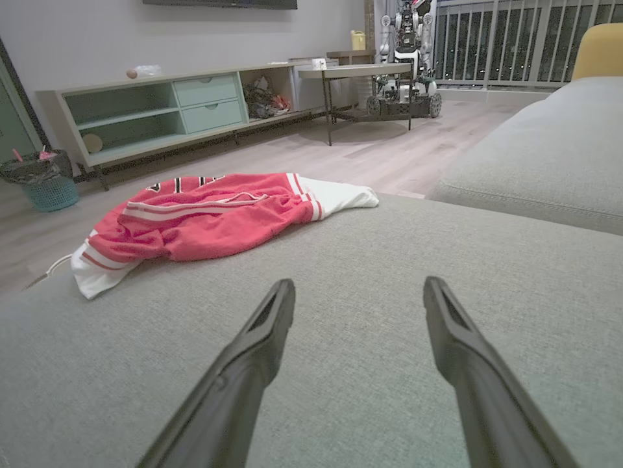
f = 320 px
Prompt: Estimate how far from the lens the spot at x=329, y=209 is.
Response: Roughly 0.40 m from the viewpoint.

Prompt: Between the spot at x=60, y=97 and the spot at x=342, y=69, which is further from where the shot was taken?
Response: It's the spot at x=342, y=69.

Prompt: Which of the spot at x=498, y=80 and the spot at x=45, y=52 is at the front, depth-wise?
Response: It's the spot at x=45, y=52.

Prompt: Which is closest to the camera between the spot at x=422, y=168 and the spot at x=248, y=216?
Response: The nearer one is the spot at x=248, y=216.

